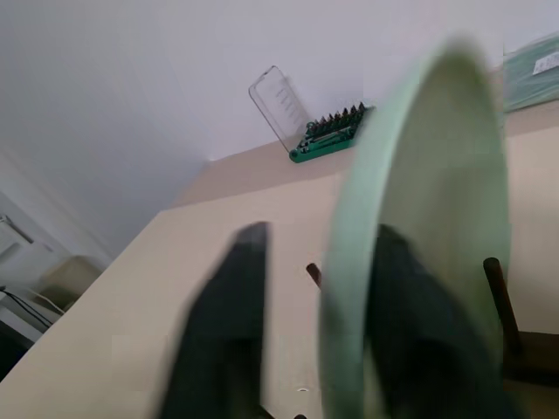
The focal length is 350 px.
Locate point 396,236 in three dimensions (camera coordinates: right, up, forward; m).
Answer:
(0.027, -0.006, 0.076)

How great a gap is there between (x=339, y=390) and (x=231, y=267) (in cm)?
3.4

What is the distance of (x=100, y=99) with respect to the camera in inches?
37.05

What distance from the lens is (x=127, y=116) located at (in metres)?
0.947

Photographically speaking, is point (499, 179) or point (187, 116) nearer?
point (499, 179)

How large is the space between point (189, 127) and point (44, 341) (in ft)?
1.839

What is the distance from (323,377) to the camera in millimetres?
74

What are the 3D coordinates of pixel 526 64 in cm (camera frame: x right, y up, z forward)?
(33.3, 19.2, 45.3)

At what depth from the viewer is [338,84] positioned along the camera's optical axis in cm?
66.2

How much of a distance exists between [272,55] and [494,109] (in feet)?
1.880

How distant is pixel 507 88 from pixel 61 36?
3.138ft

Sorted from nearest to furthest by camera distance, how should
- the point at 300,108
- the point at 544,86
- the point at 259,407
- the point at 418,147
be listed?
1. the point at 259,407
2. the point at 418,147
3. the point at 544,86
4. the point at 300,108

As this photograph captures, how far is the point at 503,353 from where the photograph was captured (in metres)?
0.190

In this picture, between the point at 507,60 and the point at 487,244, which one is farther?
the point at 507,60

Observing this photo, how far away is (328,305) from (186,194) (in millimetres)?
816

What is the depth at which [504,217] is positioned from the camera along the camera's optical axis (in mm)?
197

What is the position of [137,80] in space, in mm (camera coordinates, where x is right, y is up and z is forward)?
(-338, 316, 846)

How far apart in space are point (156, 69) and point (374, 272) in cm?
86.0

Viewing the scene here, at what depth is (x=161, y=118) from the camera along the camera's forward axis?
0.902 metres

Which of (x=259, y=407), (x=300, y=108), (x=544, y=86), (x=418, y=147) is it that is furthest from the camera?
(x=300, y=108)

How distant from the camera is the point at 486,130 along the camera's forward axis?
0.173 m

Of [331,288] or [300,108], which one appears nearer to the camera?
[331,288]

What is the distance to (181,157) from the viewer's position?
982mm
